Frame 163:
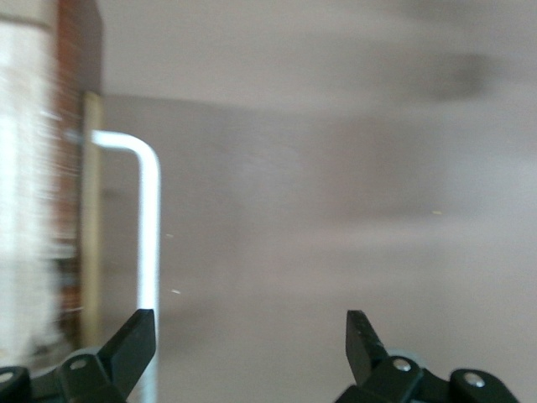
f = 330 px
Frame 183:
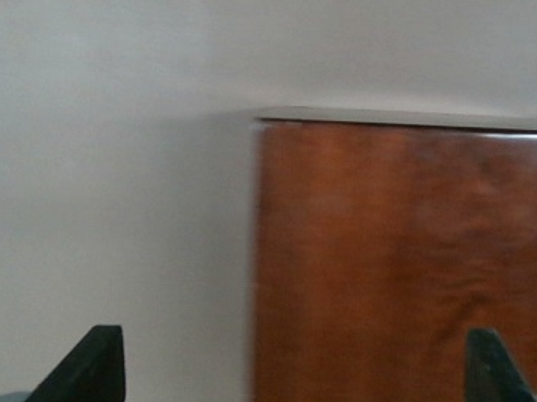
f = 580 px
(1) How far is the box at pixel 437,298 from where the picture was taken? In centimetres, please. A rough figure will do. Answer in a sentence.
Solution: From where the picture was taken, the box at pixel 437,298 is about 40 cm away.
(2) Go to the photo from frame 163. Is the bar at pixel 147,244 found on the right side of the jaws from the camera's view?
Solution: No.
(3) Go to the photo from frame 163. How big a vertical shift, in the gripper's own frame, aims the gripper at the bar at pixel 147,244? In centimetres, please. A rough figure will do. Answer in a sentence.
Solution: Looking through the wrist camera, the vertical separation between the gripper's forward line and the bar at pixel 147,244 is 1 cm up.
